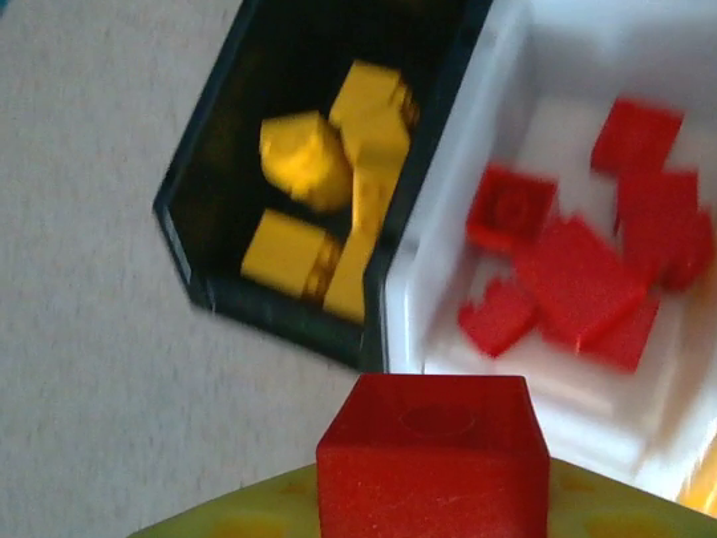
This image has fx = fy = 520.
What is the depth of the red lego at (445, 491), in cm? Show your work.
Physical span ≈ 3.0 cm
Edge pixels: (318, 491), (547, 491)
Span in the image = 547 − 318 = 229 px
Depth = focal length × physical span ÷ span in the image = 520 × 3.0 ÷ 229 = 6.8 cm
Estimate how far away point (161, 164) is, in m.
0.34
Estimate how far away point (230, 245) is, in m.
0.27
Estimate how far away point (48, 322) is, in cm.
34.0
